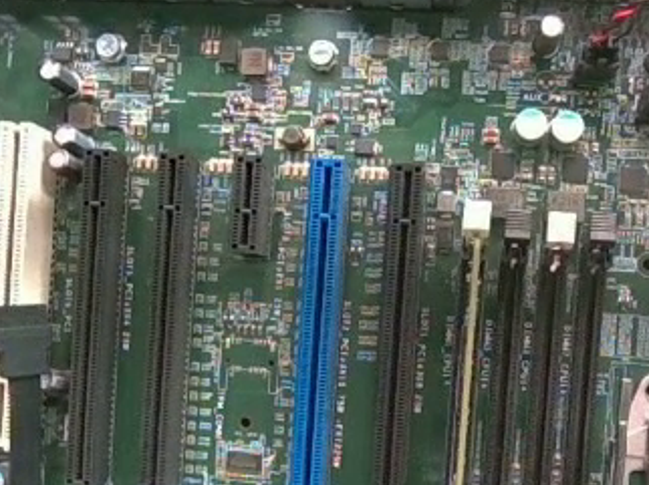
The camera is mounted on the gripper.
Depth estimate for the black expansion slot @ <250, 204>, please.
Approx. 20 centimetres
